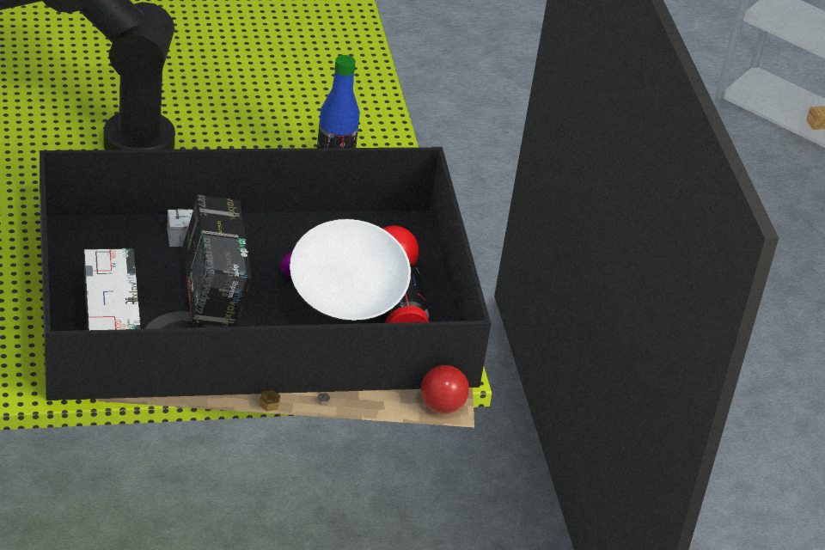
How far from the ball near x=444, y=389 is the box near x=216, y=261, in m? 0.36 metres
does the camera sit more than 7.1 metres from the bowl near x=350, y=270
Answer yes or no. no
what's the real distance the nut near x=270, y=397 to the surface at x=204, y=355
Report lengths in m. 0.12 metres
